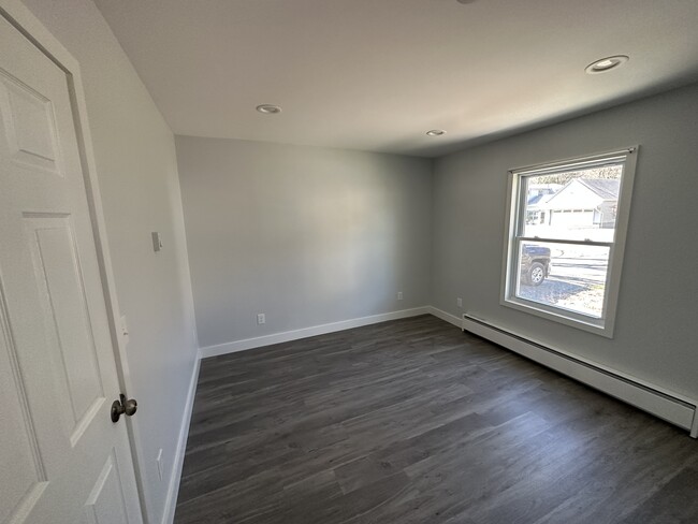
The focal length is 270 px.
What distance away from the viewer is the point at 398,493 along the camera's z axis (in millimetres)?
1574

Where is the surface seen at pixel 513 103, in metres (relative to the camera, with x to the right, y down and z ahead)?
(1.27, -1.22, 2.12)

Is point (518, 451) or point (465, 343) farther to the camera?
point (465, 343)

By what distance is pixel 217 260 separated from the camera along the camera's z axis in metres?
3.09

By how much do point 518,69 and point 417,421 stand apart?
248cm

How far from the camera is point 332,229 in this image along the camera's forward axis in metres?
3.60

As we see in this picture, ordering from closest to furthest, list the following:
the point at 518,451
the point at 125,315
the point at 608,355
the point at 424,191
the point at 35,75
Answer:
the point at 35,75 → the point at 125,315 → the point at 518,451 → the point at 608,355 → the point at 424,191

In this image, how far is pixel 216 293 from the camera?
3.13 meters

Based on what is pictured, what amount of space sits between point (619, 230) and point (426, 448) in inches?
90.9

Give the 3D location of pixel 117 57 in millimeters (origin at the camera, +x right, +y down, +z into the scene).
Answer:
(-1085, -959, 1284)

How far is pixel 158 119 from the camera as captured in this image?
2.08 metres

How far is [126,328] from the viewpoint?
1.09 meters

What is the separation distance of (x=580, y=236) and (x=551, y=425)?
1689 mm

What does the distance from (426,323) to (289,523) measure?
3.03m

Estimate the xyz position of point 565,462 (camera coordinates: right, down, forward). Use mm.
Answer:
(1372, 1270, 1736)

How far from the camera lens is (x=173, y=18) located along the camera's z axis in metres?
1.17

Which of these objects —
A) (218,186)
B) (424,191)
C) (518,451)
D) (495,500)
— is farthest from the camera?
(424,191)

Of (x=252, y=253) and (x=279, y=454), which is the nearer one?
(x=279, y=454)

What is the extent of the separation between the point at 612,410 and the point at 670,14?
100 inches

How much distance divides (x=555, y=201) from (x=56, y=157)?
3585 millimetres

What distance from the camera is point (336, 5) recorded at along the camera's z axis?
1.12 meters

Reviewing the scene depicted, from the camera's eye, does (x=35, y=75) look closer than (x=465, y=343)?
Yes

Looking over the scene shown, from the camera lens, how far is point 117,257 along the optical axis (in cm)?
110
